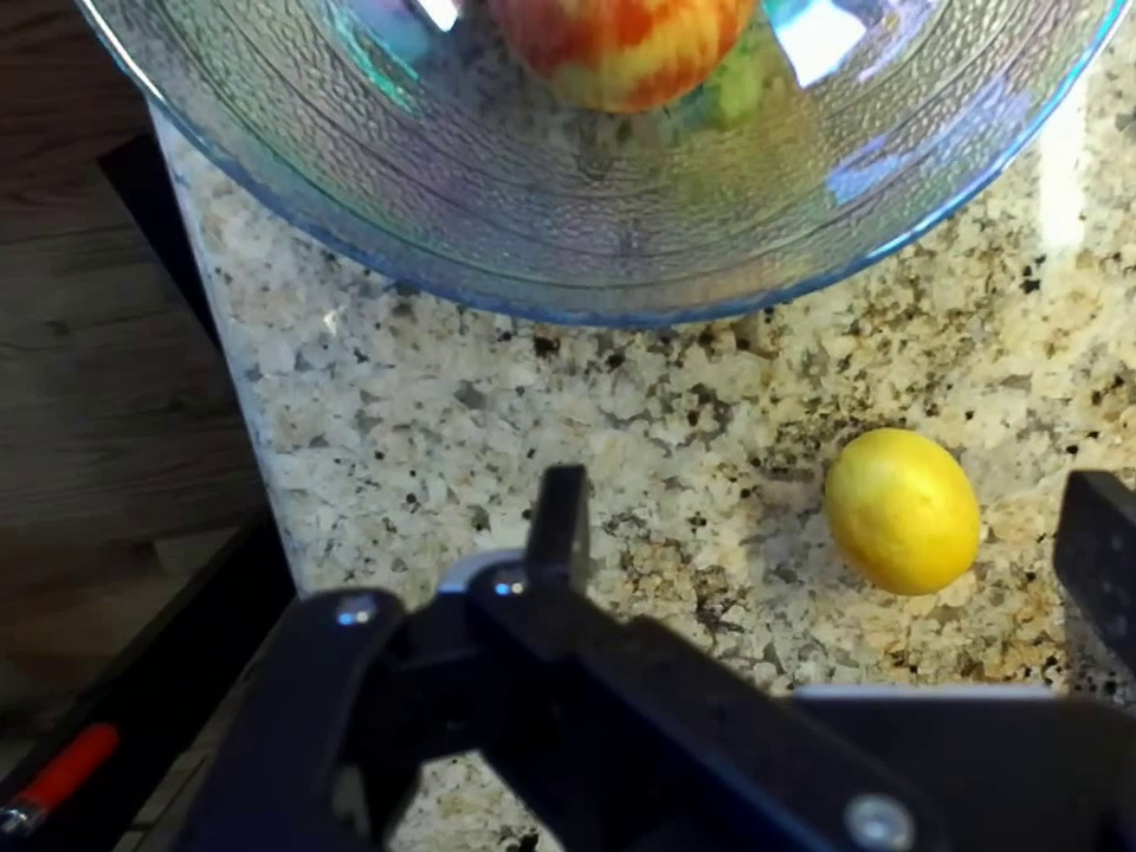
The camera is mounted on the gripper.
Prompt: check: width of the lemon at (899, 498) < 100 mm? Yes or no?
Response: yes

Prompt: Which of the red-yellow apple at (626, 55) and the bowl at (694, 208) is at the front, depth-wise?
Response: the red-yellow apple

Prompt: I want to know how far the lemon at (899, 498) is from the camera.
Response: 0.313 m

